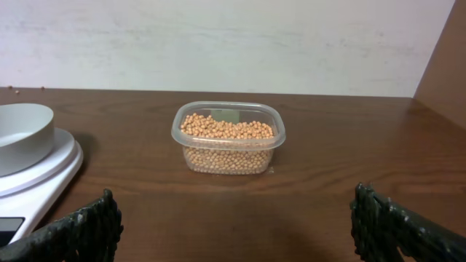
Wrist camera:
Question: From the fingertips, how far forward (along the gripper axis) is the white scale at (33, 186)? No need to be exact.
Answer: 6 in along the approach axis.

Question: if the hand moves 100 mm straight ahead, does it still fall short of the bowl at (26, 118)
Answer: Yes

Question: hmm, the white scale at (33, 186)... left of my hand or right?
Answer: Left, no doubt.

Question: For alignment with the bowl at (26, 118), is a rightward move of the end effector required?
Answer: No

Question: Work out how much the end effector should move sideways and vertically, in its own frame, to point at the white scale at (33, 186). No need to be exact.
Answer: Go 9 in left and 4 in down.

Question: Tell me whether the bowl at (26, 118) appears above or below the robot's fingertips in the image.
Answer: In the image, the bowl at (26, 118) is above the robot's fingertips.

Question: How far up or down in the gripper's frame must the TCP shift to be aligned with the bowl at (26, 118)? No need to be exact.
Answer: Shift 2 in down.

